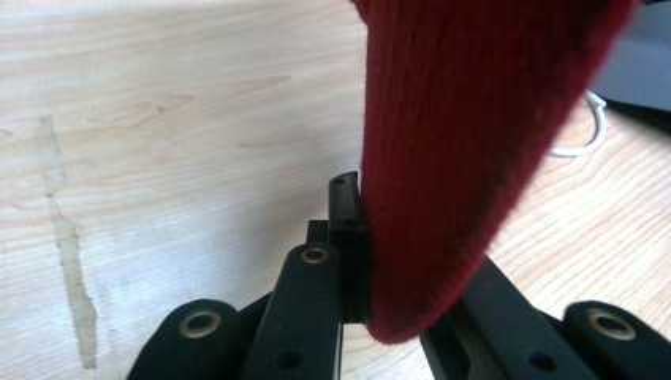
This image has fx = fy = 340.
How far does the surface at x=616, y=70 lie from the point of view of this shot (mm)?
327
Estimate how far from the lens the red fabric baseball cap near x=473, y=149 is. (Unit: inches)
1.9
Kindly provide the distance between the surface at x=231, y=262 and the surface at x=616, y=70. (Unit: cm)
38.7
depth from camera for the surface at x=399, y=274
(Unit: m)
0.073
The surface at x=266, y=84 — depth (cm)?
25.1
